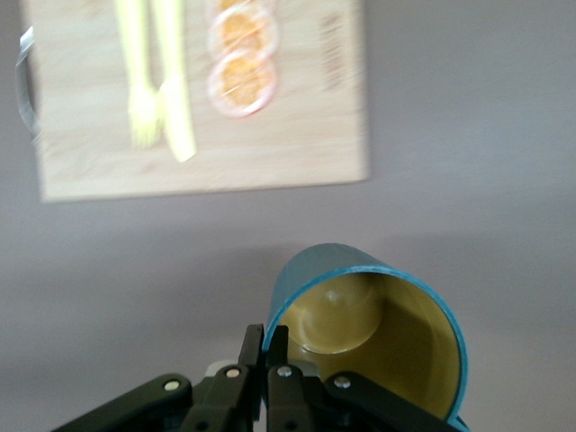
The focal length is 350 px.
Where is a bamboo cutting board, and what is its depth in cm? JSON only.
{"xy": [197, 100], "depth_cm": 34.0}
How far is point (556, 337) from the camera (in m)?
0.331
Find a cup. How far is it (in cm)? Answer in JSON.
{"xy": [370, 328], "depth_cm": 22.5}
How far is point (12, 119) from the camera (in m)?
0.372
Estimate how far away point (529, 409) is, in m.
0.337
